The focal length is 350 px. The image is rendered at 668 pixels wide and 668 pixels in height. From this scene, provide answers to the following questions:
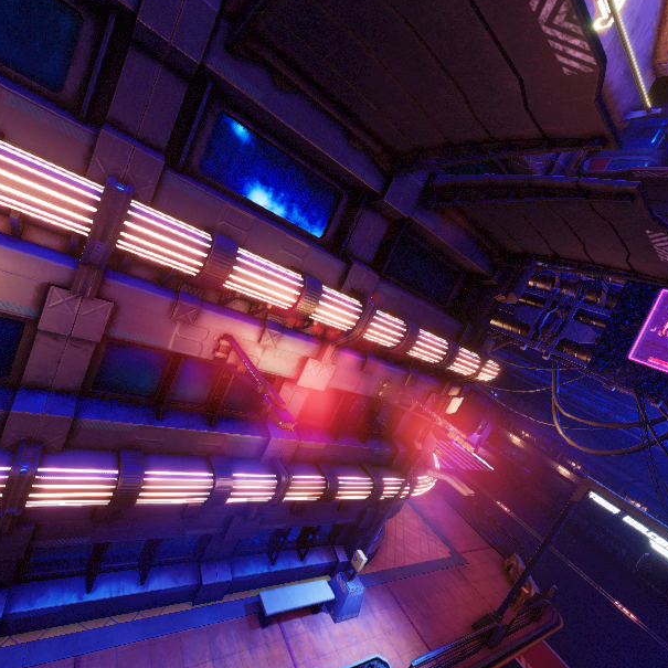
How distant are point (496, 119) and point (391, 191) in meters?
2.94

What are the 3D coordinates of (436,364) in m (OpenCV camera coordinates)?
(2.89, 0.88, 9.99)

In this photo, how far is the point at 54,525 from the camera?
6901 mm

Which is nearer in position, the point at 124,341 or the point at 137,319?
the point at 137,319

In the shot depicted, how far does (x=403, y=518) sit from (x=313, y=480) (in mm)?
11590

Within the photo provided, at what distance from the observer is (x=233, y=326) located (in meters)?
7.29

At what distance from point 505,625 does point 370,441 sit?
9.29 m

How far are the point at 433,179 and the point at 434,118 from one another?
2.46 meters

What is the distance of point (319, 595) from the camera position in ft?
35.2

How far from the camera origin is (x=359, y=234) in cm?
852

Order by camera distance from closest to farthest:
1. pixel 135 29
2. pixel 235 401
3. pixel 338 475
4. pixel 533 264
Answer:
1. pixel 135 29
2. pixel 235 401
3. pixel 338 475
4. pixel 533 264

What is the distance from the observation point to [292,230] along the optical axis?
7660 millimetres

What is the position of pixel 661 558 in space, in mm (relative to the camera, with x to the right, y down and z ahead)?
(9678, 6633, 10413)

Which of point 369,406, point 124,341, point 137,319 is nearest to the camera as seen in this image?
point 137,319

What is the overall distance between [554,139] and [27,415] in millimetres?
9168

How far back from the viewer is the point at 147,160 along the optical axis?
215 inches

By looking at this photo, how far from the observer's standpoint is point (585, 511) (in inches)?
1211

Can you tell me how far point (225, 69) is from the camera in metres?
5.67

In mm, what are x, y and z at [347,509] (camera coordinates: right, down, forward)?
(426, 5776, 11486)

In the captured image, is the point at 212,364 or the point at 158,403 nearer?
the point at 158,403

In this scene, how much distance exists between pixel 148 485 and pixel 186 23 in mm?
7675

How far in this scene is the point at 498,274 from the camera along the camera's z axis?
35.8 feet

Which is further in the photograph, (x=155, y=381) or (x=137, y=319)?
(x=155, y=381)
